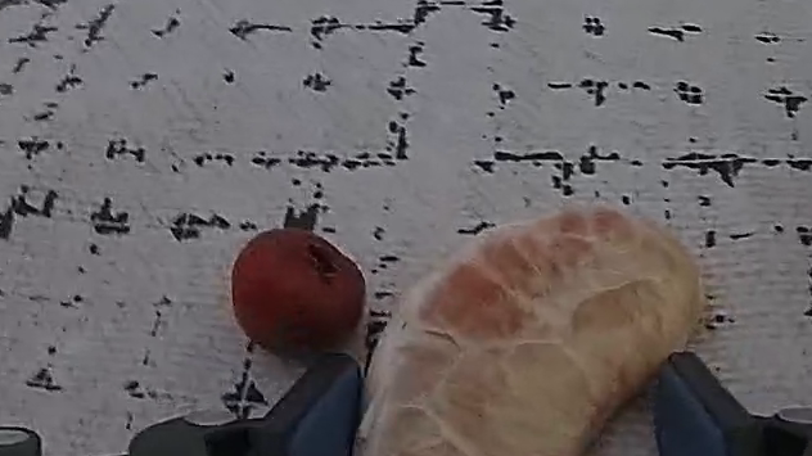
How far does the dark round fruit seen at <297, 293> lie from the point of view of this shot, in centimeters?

16.6 centimeters

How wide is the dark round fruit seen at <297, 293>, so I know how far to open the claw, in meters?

0.025 meters

